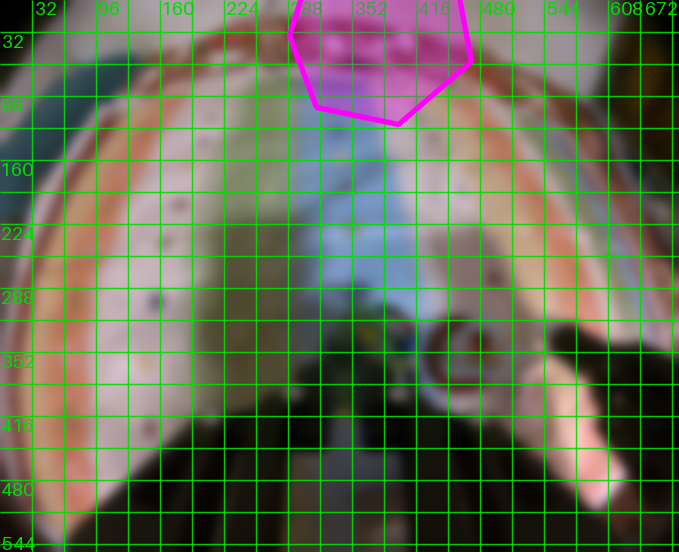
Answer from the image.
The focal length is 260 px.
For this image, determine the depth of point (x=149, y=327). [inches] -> 7.1 in
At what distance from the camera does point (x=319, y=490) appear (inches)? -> 5.8 in
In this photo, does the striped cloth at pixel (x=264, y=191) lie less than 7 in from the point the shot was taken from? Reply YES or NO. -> NO
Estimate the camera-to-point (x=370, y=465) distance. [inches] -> 6.3 in
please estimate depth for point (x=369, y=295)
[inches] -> 8.7 in
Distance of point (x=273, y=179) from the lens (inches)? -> 10.4 in
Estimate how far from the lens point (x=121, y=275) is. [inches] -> 7.6 in
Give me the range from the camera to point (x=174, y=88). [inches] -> 14.0 in
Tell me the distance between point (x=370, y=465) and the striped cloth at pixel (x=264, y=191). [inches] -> 10.8 in
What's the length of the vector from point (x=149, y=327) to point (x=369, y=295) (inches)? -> 7.9 in
